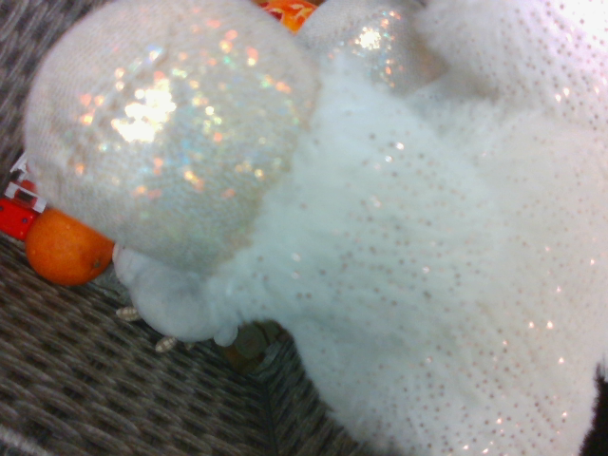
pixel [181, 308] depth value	54 centimeters
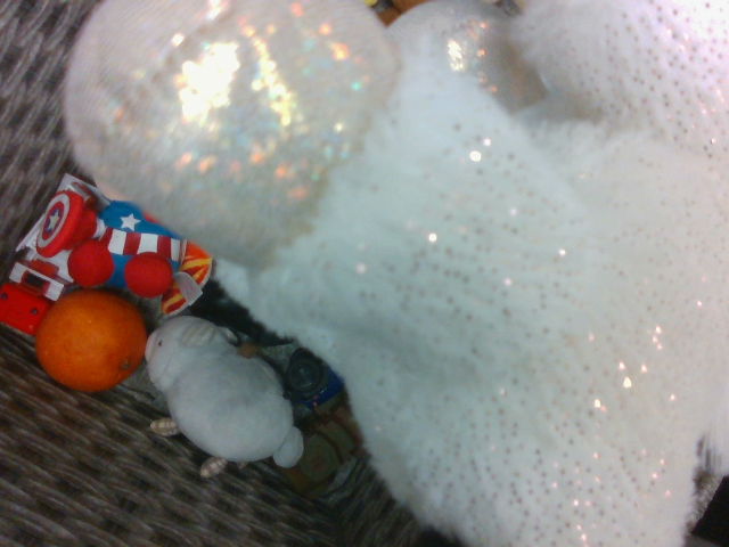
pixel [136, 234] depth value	53 centimeters
